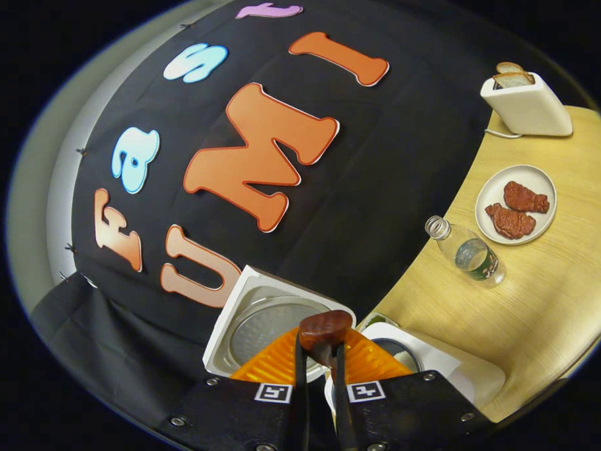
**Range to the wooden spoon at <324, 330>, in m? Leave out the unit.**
0.095

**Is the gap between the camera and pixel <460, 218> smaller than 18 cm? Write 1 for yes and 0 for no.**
0

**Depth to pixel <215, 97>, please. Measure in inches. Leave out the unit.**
17.9

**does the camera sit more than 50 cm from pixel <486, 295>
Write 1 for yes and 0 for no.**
0

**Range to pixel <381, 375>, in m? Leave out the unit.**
0.064

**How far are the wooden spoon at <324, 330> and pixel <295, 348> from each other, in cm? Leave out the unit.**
2.1

